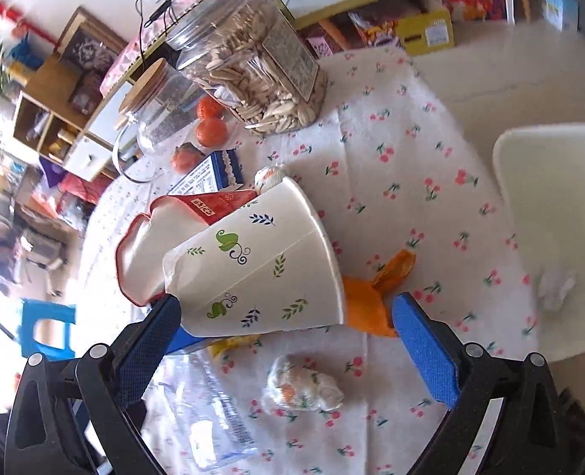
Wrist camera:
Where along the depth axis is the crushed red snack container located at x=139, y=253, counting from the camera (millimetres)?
159 mm
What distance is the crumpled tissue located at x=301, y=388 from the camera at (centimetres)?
14.4 cm
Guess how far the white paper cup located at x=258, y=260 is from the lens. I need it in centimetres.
11.6 cm
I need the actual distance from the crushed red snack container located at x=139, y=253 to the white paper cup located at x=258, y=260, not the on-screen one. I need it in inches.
3.9 in
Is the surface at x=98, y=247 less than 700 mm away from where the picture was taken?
Yes
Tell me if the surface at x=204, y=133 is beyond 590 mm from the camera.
No
